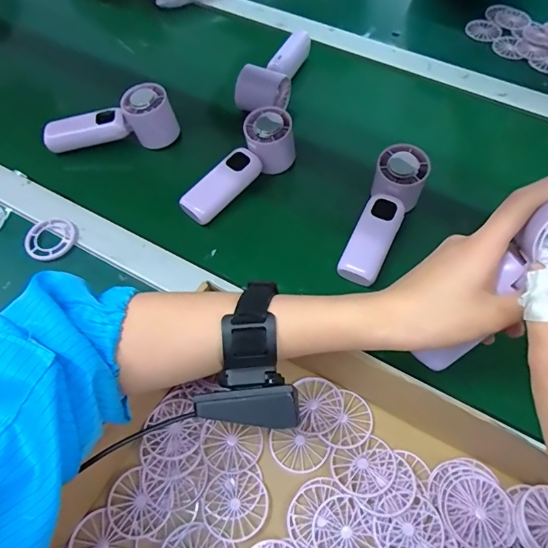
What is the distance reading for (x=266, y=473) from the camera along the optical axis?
34.4cm

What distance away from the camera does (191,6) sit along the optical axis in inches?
28.78

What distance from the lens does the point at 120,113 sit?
1.727 feet

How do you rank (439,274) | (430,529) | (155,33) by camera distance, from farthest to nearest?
(155,33), (430,529), (439,274)

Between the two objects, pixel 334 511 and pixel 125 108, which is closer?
pixel 334 511

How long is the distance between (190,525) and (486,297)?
27.1 centimetres

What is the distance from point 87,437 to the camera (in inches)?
9.73

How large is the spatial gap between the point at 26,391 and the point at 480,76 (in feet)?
2.134

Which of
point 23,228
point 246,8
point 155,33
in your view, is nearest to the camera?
point 23,228

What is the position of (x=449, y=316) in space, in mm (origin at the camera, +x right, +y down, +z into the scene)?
(111, 27, 272)

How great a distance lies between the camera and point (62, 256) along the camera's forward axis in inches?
18.36

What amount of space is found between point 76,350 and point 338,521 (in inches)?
9.02

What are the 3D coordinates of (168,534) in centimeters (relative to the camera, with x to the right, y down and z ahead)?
(-8.0, 19.8, 32.4)

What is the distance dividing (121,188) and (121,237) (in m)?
0.177

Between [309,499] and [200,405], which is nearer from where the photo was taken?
[200,405]

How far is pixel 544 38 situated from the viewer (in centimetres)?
63.9

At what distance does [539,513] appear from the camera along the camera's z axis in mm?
305

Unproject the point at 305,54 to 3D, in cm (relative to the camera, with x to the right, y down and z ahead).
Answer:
(4.4, -30.7, 61.9)

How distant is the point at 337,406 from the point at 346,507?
0.078 m

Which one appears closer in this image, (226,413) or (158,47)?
(226,413)

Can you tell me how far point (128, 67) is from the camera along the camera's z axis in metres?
0.828

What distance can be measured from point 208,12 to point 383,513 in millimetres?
782

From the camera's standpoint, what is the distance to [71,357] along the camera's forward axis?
0.793 ft
